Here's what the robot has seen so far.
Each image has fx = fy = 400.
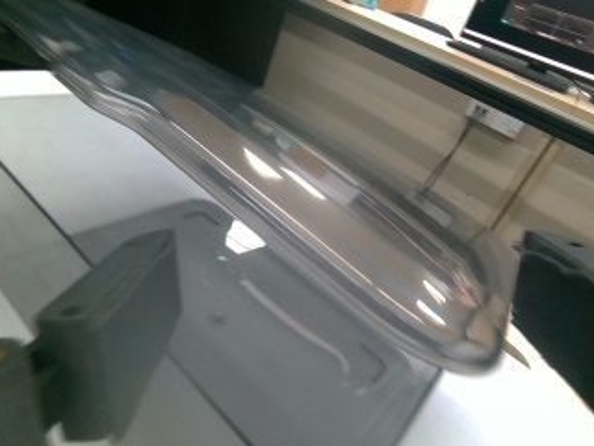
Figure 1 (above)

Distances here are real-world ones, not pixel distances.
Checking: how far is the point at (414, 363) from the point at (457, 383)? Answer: 30mm
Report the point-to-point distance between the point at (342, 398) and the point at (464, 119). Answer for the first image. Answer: 1245mm
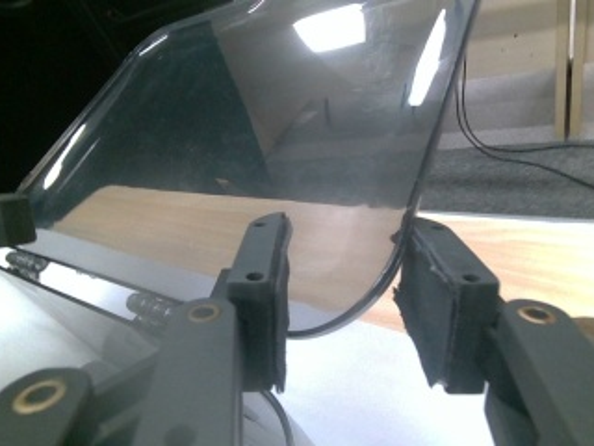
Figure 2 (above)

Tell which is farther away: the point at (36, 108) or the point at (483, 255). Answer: The point at (36, 108)
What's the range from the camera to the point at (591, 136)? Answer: 1175mm
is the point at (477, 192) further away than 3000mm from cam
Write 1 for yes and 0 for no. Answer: 0
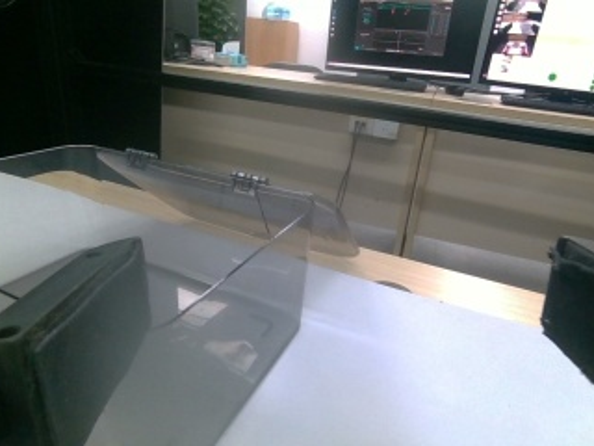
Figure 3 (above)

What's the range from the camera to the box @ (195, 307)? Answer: 156mm
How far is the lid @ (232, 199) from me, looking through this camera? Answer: 312mm
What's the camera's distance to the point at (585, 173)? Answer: 1215mm
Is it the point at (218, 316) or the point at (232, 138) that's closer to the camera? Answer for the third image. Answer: The point at (218, 316)
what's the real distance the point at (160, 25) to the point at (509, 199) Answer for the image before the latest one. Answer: 1094mm
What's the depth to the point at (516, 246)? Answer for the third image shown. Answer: 1388mm
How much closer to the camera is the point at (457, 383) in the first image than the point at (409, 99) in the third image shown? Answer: 1029mm
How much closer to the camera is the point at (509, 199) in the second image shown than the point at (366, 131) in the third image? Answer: 269mm
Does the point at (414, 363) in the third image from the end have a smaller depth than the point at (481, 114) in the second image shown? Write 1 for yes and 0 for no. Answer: 1
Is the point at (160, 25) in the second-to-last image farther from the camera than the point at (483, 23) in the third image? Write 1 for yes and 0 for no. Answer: 0
